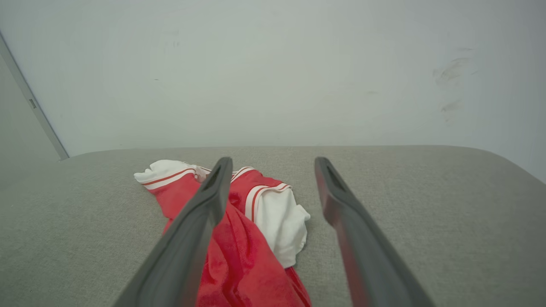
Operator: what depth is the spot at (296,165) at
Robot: Close to 38.6 centimeters.
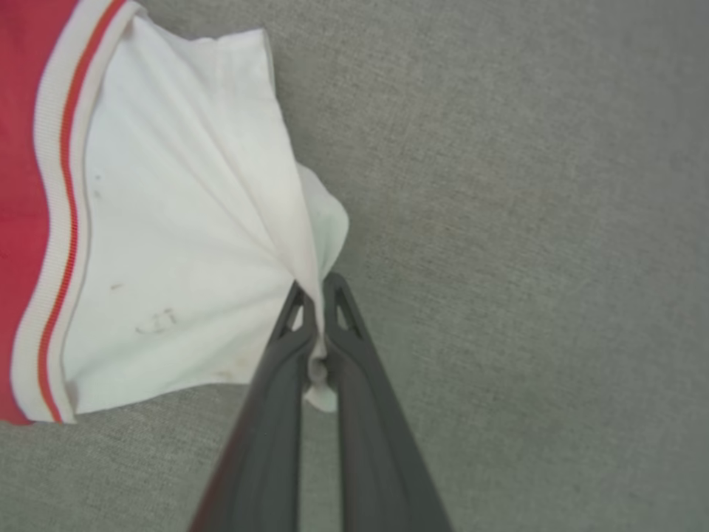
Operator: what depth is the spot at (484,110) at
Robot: Close to 16.1 centimeters.
